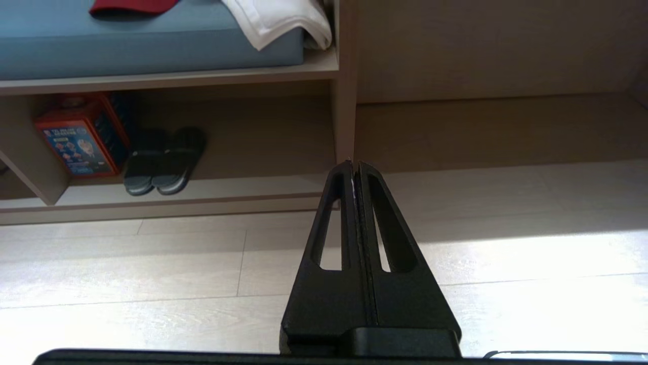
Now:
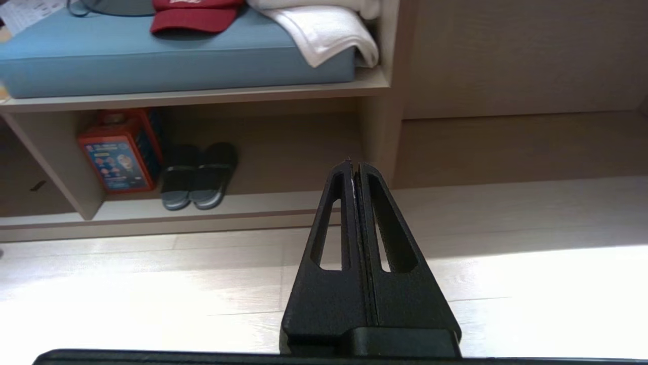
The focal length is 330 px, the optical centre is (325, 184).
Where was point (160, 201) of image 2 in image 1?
[123, 186]
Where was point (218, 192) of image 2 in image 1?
[182, 177]
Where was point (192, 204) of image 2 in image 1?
[155, 189]
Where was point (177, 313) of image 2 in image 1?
[136, 297]
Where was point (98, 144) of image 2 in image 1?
[56, 128]
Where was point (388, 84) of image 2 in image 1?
[338, 67]
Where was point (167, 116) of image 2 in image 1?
[137, 100]
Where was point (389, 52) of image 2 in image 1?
[337, 33]
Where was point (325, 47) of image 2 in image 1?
[267, 29]
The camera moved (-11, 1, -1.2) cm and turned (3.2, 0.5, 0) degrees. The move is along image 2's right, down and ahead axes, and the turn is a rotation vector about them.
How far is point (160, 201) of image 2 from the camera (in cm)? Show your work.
In image 1: (123, 186)
Lens distortion: small
Corrected for the turn = (123, 186) rotated by (-3.2, -0.5, 0) degrees = (119, 205)
Parallax in x = 119 - 160 = -41 px
Pixels from centre = 119 - 325 = -206 px
Depth = (focal length * move right - pixels from centre * move ahead) / parallax = (330 * (-11) - (-206) * (-1.2)) / (-41) = (-3630 - 247.2) / (-41) = -3877.2 / (-41) = 94.6 cm
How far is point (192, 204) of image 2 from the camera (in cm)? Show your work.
In image 1: (155, 189)
Lens distortion: small
Corrected for the turn = (155, 189) rotated by (-3.2, -0.5, 0) degrees = (151, 208)
Parallax in x = 151 - 192 = -41 px
Pixels from centre = 151 - 325 = -174 px
Depth = (focal length * move right - pixels from centre * move ahead) / parallax = (330 * (-11) - (-174) * (-1.2)) / (-41) = (-3630 - 208.8) / (-41) = -3838.8 / (-41) = 93.6 cm
